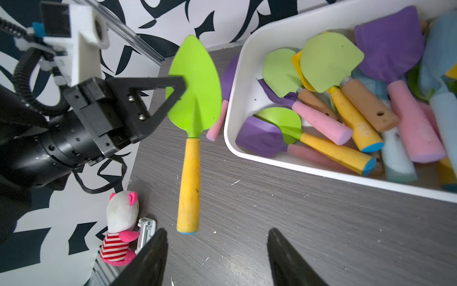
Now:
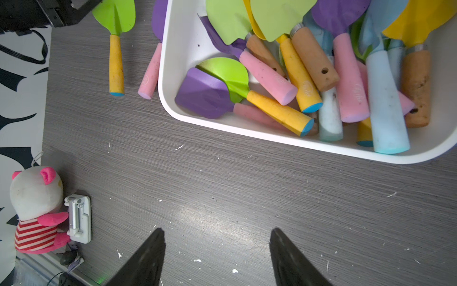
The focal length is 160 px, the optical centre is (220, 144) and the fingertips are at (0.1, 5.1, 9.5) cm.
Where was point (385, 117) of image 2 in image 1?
out of view
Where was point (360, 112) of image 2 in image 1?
[432, 151]
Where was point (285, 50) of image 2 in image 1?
[336, 98]
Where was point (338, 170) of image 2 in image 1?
[423, 220]
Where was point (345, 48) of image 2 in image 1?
[402, 92]
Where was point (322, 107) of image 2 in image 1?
[384, 146]
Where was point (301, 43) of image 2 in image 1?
[352, 92]
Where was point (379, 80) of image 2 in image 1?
[449, 119]
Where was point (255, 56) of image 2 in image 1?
[307, 104]
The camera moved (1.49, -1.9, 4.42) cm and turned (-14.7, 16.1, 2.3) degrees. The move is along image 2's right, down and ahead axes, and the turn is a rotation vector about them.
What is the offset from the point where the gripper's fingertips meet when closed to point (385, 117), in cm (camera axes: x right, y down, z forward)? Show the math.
Same point in image 1: out of view, so can't triangulate
Depth by eye: about 16.4 cm
Right of the camera: about 17.1 cm
Down from the camera: about -2.6 cm
From the fingertips = (right, down, depth) - fingertips = (17.1, -2.6, 16.4) - (0.1, 5.1, 9.5) = (17.0, -7.7, 6.9) cm
Is that point where the fingertips would close? no
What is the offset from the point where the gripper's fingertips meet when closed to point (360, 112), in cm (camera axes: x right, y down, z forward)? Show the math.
Same point in image 1: (432, 151)
Lens distortion: small
With the camera's turn undone = (432, 151) rotated by (14.7, -16.1, -2.3) degrees = (343, 107)
Parallax in x = 343 - 360 = -17 px
Pixels from centre = 343 - 220 = 123 px
Depth = (focal length * move right - pixels from centre * move ahead) / parallax = (160 * 1.49 - 123 * 4.42) / (-17) = (238.4 - 543.66) / (-17) = -305.26 / (-17) = 18.0 cm
Right of the camera: about 15.9 cm
Down from the camera: about -3.4 cm
From the fingertips = (right, down, depth) - fingertips = (15.9, -3.4, 18.0) - (0.1, 5.1, 9.5) = (15.8, -8.5, 8.5) cm
Is that point where the fingertips would close? no
